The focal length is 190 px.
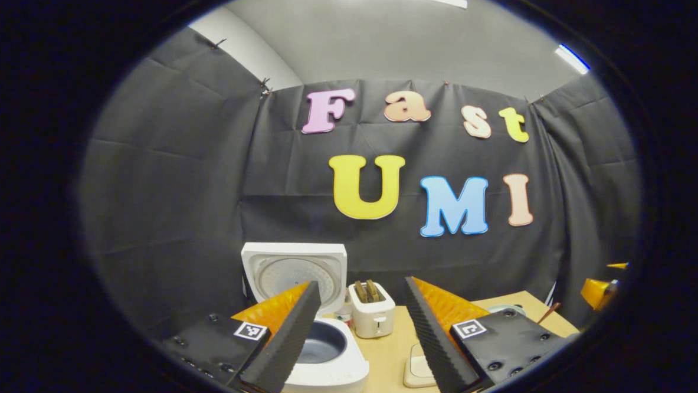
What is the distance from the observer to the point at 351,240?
876 mm

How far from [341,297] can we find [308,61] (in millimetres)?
2985

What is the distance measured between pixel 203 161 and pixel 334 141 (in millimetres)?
688

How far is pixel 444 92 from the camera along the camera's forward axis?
2.816 ft

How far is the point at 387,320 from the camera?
0.488 m

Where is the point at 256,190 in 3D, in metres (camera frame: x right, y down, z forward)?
(-0.525, -0.037, 0.976)

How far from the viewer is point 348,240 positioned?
0.878 m

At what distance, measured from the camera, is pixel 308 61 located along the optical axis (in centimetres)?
197.3

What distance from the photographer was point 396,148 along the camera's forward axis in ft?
2.896

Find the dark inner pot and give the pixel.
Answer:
(324, 342)

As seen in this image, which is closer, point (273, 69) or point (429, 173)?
point (429, 173)

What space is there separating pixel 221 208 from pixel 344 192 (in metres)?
0.654

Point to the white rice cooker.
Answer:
[336, 369]

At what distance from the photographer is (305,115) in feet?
3.261

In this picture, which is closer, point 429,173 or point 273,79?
point 429,173

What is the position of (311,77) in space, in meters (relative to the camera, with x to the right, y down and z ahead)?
(-0.612, -2.097, 2.349)

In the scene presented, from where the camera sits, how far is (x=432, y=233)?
818 mm

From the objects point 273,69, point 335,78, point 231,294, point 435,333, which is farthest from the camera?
point 335,78

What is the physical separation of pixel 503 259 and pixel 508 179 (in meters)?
0.508
